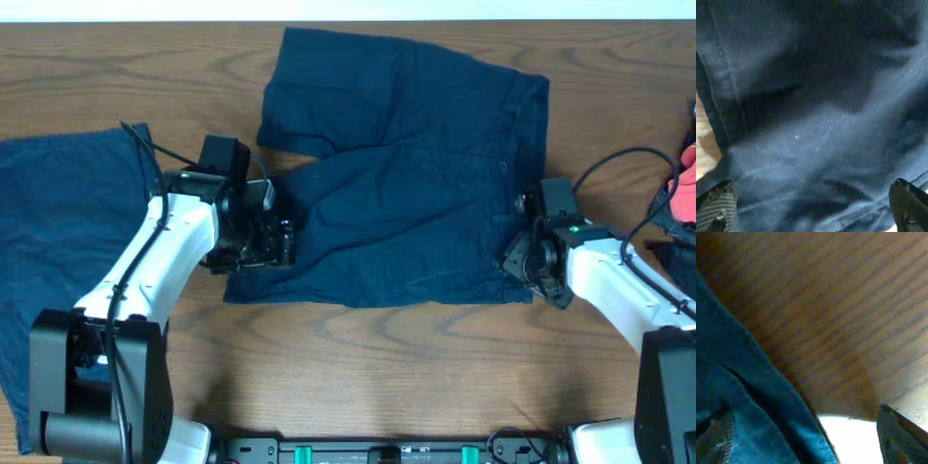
[request] What's the fingertip-to-target distance if the target is the stitched hem at column 747, row 392?
[reply] 2.9 cm
